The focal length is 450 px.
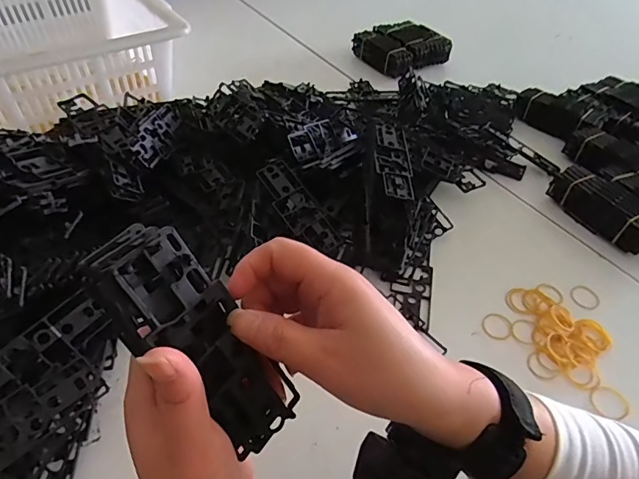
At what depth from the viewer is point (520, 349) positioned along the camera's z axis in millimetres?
441

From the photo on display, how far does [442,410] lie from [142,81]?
0.779 metres

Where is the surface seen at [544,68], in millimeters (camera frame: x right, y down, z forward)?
(572, -435, 1133)

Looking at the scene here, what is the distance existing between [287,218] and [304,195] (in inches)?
1.45

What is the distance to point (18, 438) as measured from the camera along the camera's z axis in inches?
12.81

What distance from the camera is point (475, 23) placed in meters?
1.246

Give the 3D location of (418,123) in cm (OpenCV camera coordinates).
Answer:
(14.9, -17.4, 66.9)

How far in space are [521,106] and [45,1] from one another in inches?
33.25

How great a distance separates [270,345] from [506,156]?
53.5 cm

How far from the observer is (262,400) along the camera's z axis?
0.232m

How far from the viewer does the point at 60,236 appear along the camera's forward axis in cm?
41.8

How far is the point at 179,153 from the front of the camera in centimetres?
54.7

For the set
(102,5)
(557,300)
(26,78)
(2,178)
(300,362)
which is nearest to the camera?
(300,362)

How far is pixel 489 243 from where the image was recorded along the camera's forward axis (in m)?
0.556

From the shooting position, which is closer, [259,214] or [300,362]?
[300,362]

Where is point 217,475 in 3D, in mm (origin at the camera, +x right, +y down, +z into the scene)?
(-45, 104, 196)

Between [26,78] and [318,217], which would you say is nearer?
[318,217]

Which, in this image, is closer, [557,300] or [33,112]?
[557,300]

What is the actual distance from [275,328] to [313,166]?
329mm

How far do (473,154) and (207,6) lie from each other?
78.1 cm

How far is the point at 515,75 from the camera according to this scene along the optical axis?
123.6cm

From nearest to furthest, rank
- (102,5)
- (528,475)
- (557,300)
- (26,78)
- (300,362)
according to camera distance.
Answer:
(300,362) < (528,475) < (557,300) < (26,78) < (102,5)

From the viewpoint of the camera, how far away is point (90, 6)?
2.705 ft
